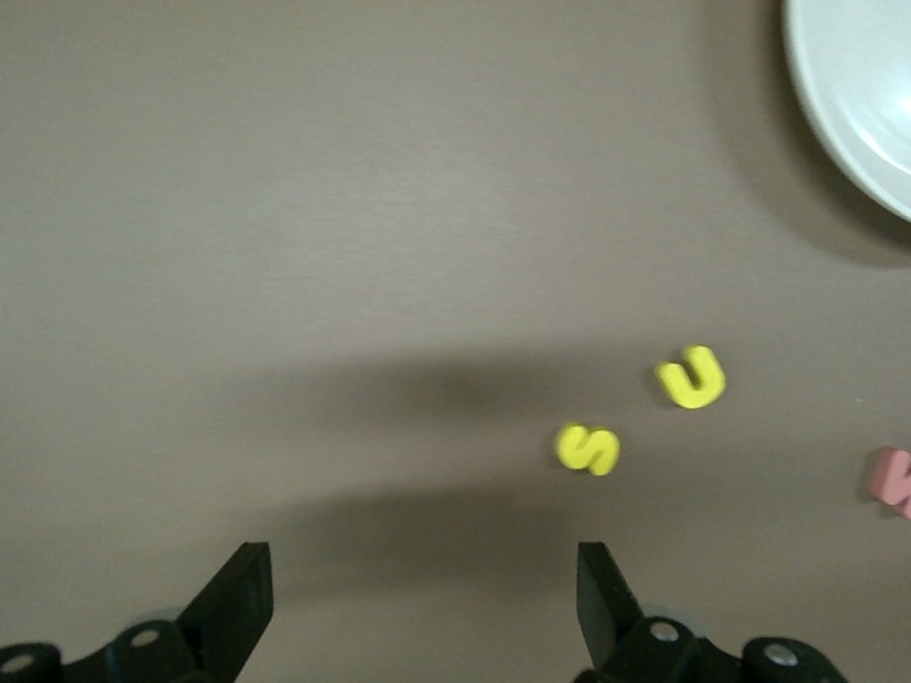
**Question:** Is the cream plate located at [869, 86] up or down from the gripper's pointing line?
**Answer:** up

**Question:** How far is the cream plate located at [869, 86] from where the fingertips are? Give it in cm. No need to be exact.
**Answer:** 26

